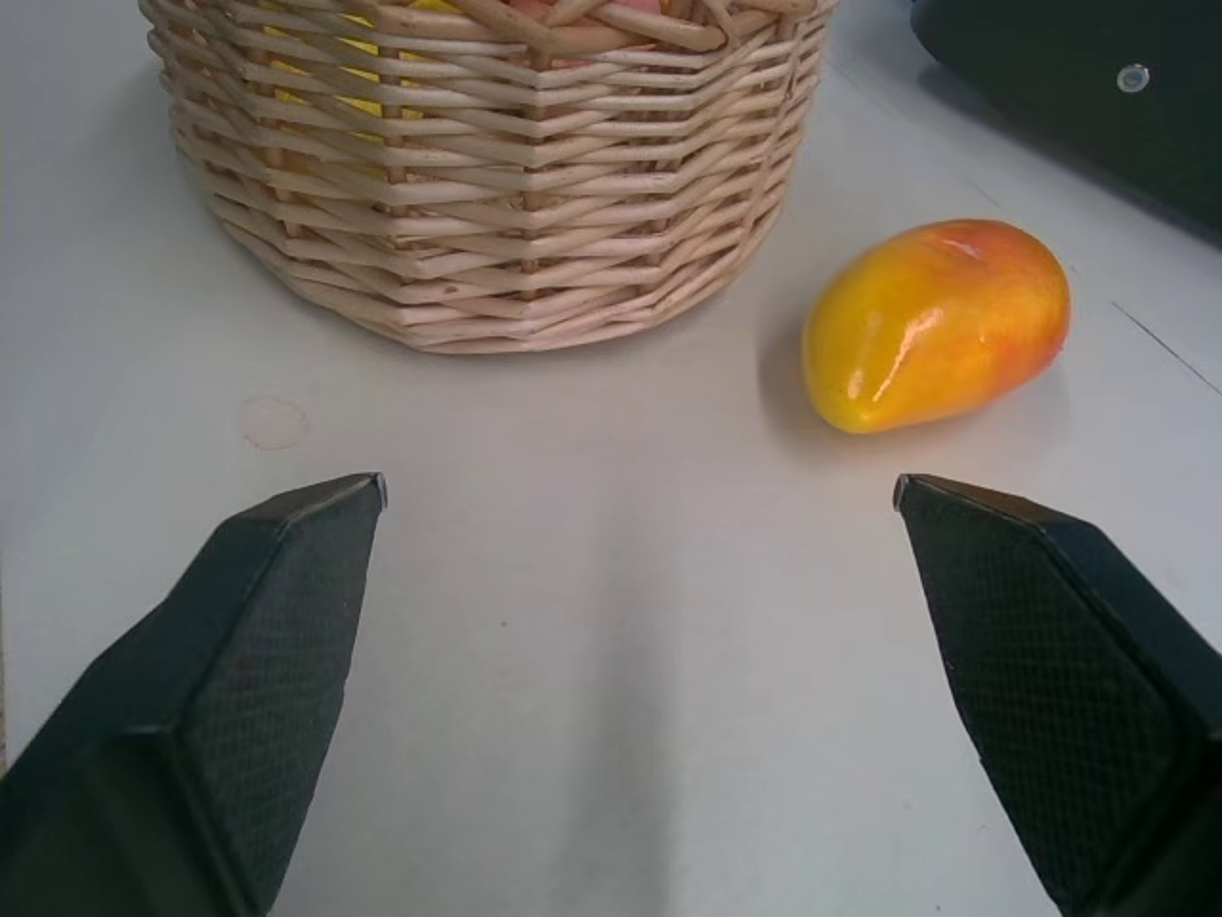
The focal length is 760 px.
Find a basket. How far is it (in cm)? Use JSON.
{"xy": [495, 172], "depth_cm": 17.2}
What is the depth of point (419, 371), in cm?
21.3
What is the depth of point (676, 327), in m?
0.246
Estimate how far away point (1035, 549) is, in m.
0.074
